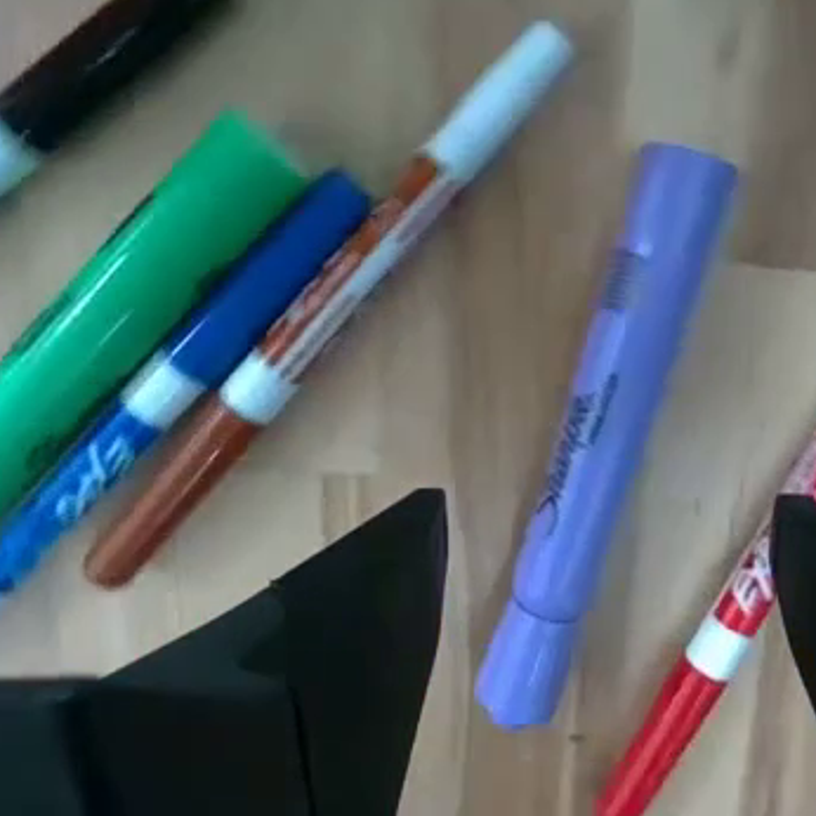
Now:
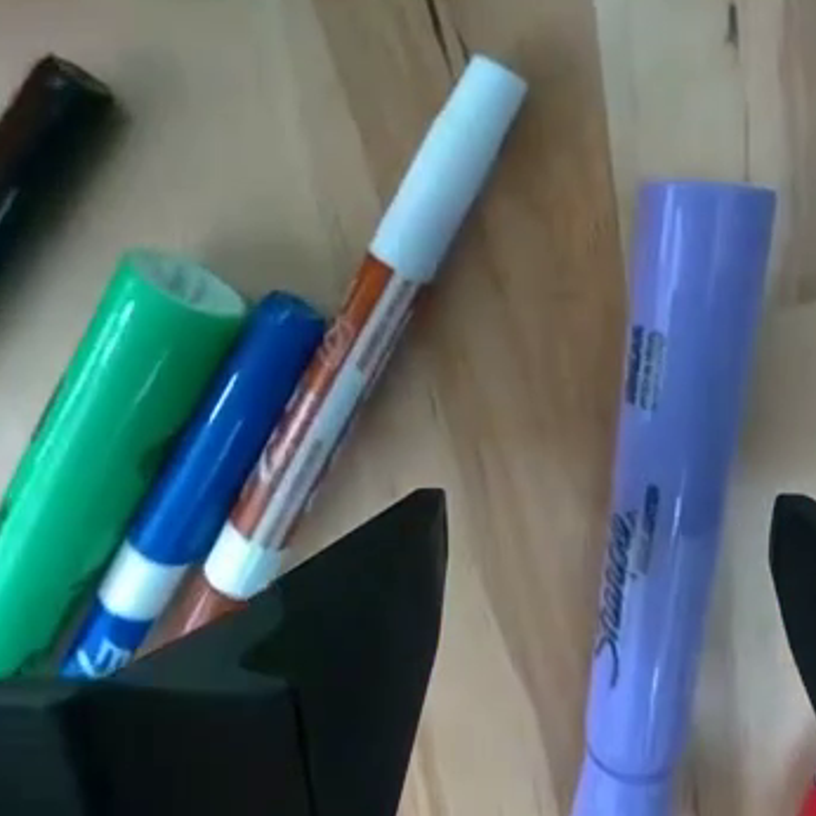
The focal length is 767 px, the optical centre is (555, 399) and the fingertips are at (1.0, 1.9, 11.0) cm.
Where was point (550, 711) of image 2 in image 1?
[481, 545]
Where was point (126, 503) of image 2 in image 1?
[169, 318]
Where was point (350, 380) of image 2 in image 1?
[387, 250]
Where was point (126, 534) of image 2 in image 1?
[159, 347]
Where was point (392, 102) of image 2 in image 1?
[464, 41]
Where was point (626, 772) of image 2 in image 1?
[541, 613]
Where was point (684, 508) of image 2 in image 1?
[633, 396]
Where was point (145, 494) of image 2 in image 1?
[185, 316]
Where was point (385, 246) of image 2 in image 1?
[437, 150]
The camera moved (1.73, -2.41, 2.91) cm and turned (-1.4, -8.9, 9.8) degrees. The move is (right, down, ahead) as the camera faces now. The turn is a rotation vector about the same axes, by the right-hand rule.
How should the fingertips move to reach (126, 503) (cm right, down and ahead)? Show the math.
Match in image 1: (169, 318)
Lens distortion: small
Corrected for the turn = (169, 318) rotated by (1.4, 8.9, -9.8) degrees = (299, 358)
Shift in x = 299 − 126 = 173 px
Pixels from centre = 299 − 555 = -256 px
Depth = (focal length × move right − pixels from centre × move ahead) ÷ shift = (767 × 1.73 − (-256) × 2.91) ÷ 173 = (1326.91 − (-744.96)) ÷ 173 = 2071.87 ÷ 173 = 12.0 cm
Right of the camera = (x − centre x) × depth ÷ focal length = (126 − 555) × 12.0 ÷ 767 = -6.7 cm
Down from the camera = (y − centre y) × depth ÷ focal length = (503 − 399) × 12.0 ÷ 767 = 1.6 cm
Offset = (right, down, depth) − fingertips = (-6.7, 1.6, 12.0) − (1.0, 1.9, 11.0) = (-7.7, -0.3, 1.0) cm
Between the fingers? no
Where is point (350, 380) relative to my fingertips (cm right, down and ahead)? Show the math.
Match in image 1: (387, 250)
Lens distortion: small
Corrected for the turn = (387, 250) rotated by (1.4, 8.9, -9.8) degrees = (484, 255)
Shift in x = 484 − 350 = 134 px
Pixels from centre = 484 − 555 = -71 px
Depth = (focal length × move right − pixels from centre × move ahead) ÷ shift = (767 × 1.73 − (-71) × 2.91) ÷ 134 = (1326.91 − (-206.61)) ÷ 134 = 1533.52 ÷ 134 = 11.4 cm
Right of the camera = (x − centre x) × depth ÷ focal length = (350 − 555) × 11.4 ÷ 767 = -3.0 cm
Down from the camera = (y − centre y) × depth ÷ focal length = (380 − 399) × 11.4 ÷ 767 = -0.3 cm
Offset = (right, down, depth) − fingertips = (-3.0, -0.3, 11.4) − (1.0, 1.9, 11.0) = (-4.0, -2.2, 0.4) cm
Between the fingers? no
